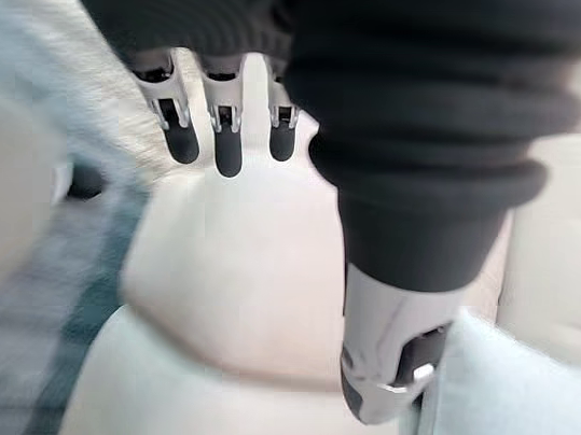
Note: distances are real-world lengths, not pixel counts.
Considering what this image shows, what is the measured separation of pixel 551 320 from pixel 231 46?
695mm

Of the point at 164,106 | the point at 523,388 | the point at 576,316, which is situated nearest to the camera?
the point at 164,106

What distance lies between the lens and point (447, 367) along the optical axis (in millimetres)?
361

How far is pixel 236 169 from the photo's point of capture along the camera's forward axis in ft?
0.610

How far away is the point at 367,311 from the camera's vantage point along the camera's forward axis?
2.95 inches

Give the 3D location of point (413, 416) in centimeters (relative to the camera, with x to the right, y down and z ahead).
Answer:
(12.5, 20.2, 33.0)

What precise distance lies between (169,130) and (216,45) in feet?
0.292

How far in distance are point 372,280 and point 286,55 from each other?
4.9 centimetres

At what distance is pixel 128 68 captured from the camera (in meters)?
0.115

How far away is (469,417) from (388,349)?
1.145 ft

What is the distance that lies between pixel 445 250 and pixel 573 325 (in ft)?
2.206

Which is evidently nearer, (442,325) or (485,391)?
(442,325)

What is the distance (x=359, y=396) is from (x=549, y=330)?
2.082ft

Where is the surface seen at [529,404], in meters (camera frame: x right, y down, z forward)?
(0.227, 0.178, 0.310)

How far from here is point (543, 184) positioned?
62 millimetres

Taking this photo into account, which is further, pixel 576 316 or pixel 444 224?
pixel 576 316

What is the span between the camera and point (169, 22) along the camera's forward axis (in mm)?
69

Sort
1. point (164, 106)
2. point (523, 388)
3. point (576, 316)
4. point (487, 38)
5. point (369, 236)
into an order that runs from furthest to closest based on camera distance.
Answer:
point (576, 316), point (523, 388), point (164, 106), point (369, 236), point (487, 38)

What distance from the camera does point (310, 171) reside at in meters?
0.272

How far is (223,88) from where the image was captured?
14.4 centimetres

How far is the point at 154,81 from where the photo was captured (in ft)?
0.406

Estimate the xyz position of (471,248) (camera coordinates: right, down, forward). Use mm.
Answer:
(34, 6, 62)

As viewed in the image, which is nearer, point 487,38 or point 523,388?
point 487,38
